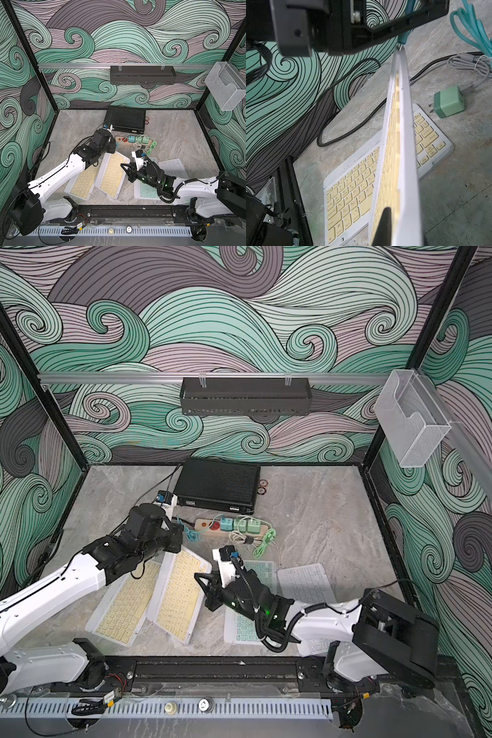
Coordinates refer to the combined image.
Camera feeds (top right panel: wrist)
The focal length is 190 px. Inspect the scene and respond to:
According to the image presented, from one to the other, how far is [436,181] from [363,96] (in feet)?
1.139

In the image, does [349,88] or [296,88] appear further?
[349,88]

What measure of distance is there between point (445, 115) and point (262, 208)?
12.38 inches

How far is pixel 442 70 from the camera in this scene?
396 millimetres

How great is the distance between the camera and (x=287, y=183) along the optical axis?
52.1cm

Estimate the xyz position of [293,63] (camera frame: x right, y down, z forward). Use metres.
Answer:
(-0.204, -0.156, 0.564)

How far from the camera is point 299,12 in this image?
86 mm

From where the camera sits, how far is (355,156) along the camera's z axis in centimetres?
41.3

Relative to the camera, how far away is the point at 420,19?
0.131 metres

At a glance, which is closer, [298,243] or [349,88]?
[298,243]

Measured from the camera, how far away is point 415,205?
6.0cm

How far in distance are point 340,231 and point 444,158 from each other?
0.192m

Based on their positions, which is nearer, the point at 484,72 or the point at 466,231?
the point at 466,231

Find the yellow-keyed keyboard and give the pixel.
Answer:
(399, 147)

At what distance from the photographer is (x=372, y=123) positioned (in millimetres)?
446

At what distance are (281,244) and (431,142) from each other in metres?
0.270

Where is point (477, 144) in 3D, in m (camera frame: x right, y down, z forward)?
(0.152, 0.028, 0.253)

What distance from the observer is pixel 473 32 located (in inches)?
6.32
